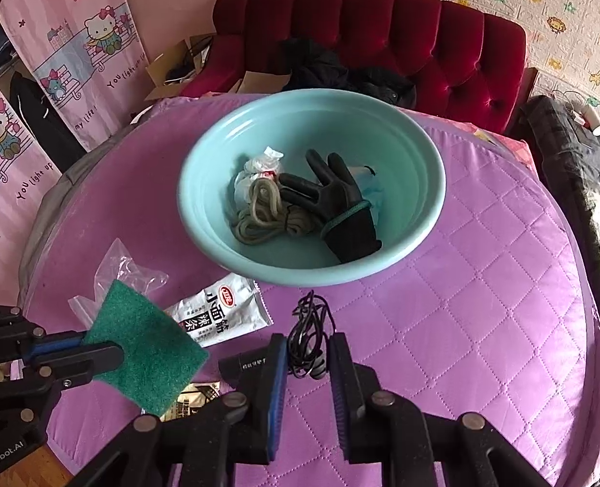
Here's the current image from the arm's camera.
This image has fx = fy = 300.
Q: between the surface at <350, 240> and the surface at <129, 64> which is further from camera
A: surface at <129, 64>
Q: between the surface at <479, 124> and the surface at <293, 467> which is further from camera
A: surface at <479, 124>
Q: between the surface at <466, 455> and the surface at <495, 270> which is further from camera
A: surface at <495, 270>
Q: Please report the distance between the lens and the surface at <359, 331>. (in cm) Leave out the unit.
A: 28.4
